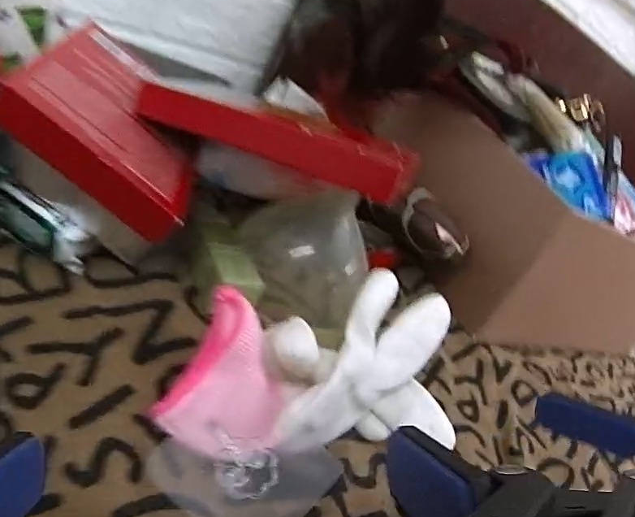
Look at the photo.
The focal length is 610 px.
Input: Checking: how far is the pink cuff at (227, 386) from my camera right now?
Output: Its depth is about 23.4 cm.
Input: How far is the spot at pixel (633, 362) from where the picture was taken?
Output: Its depth is about 56.1 cm.
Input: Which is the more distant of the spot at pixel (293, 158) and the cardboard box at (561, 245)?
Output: The more distant is the cardboard box at (561, 245).
